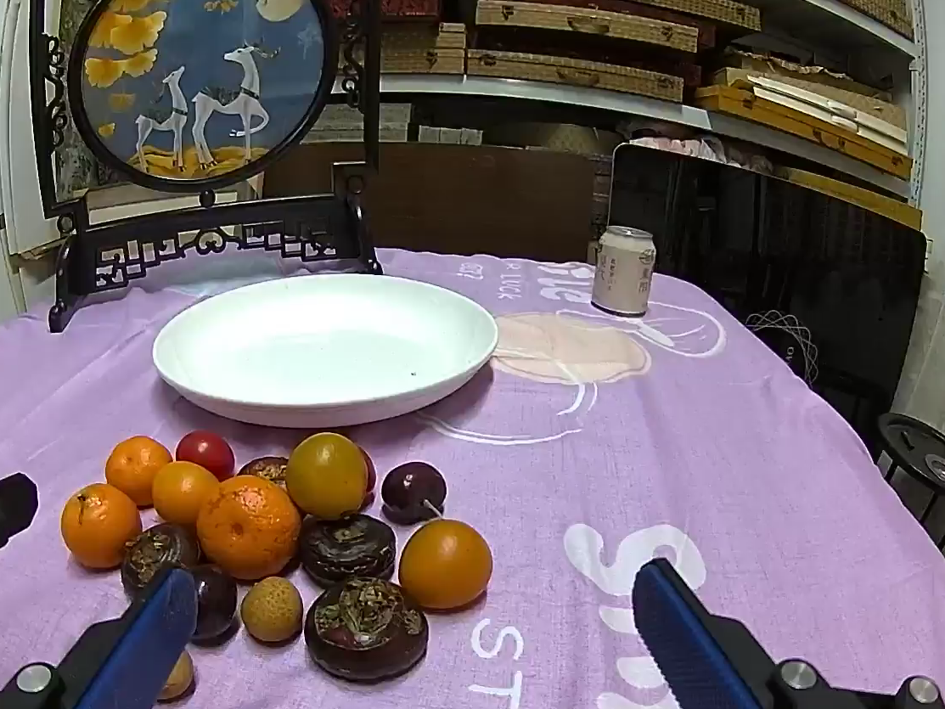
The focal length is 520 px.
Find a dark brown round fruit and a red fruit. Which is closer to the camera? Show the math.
Dark brown round fruit: pixel (347, 546), depth ~ 21.0 cm
Red fruit: pixel (201, 447), depth ~ 25.7 cm
Depths: 21.0 < 25.7
Closer to the camera: dark brown round fruit
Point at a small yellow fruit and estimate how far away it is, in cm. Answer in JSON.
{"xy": [272, 607], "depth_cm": 18.2}
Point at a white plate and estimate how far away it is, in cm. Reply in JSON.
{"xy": [338, 347], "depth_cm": 41.2}
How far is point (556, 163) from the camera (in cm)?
109.8
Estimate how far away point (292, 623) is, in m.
0.184
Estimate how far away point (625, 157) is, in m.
0.991
